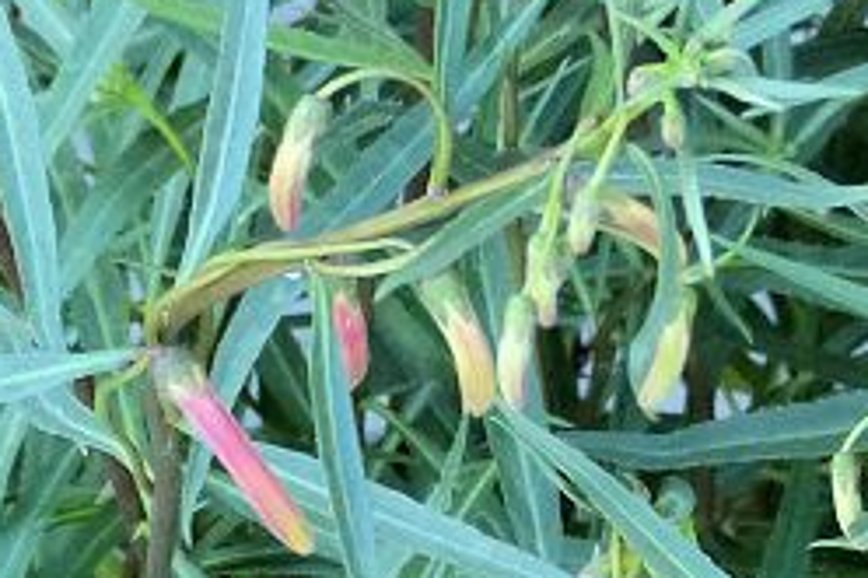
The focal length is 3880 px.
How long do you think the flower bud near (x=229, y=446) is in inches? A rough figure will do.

1 inch

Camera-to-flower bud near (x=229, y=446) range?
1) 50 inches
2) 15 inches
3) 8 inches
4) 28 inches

2) 15 inches

